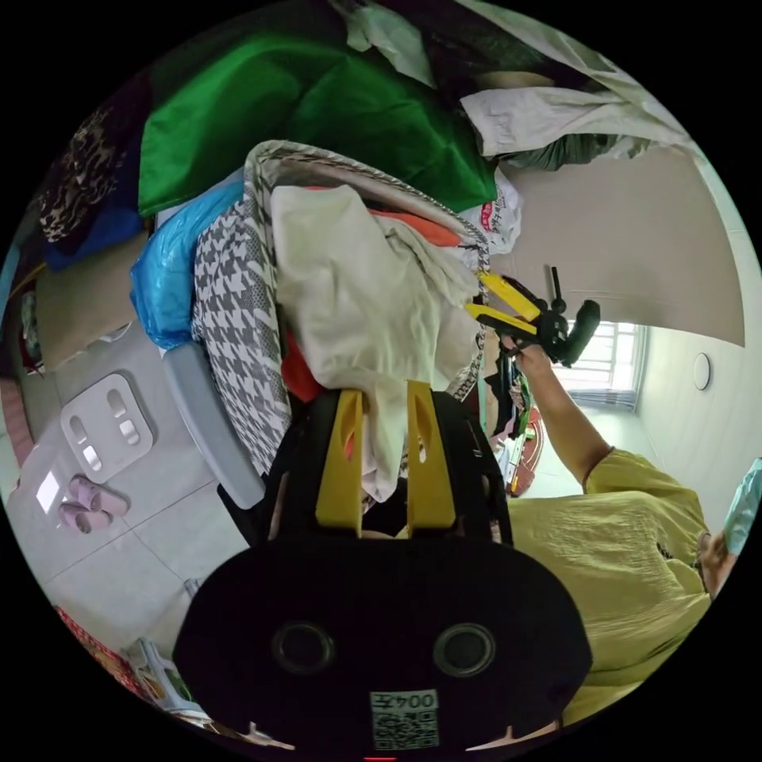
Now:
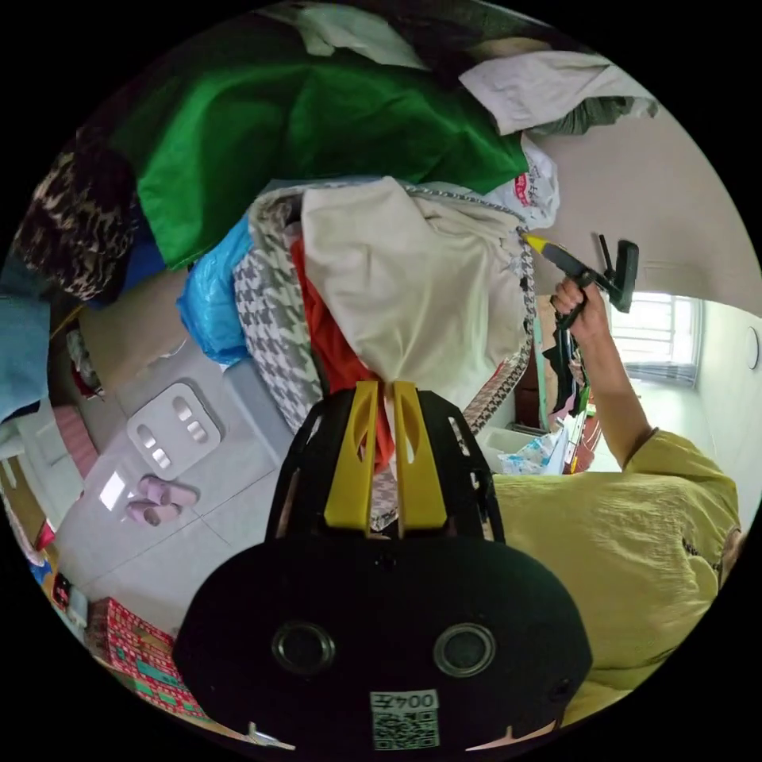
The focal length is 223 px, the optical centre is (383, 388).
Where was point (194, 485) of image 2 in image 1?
[124, 492]
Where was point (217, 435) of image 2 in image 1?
[149, 438]
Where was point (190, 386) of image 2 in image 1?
[126, 379]
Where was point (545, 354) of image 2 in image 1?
[487, 380]
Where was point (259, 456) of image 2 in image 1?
[193, 467]
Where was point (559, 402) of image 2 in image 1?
[499, 425]
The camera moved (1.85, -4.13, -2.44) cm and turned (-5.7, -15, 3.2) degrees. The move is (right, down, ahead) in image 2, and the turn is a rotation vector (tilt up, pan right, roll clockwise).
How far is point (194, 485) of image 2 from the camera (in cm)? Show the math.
Match in image 1: (124, 492)
Lens distortion: too large to triangulate
Depth: about 84.2 cm
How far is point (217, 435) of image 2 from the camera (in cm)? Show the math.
Match in image 1: (149, 438)
Lens distortion: too large to triangulate
Depth: about 90.7 cm
